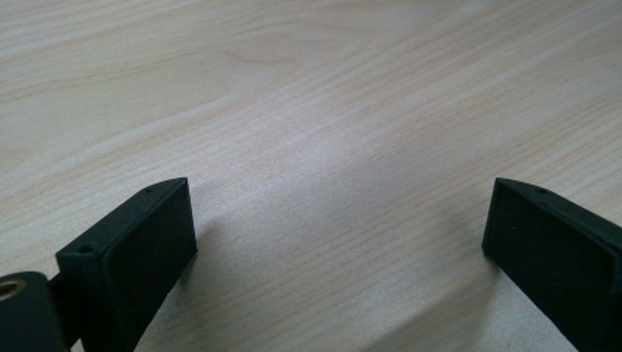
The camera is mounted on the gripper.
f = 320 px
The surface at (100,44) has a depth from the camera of 16.1 cm.
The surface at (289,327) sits 10.2 cm from the camera.
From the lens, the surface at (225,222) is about 11.8 cm away.
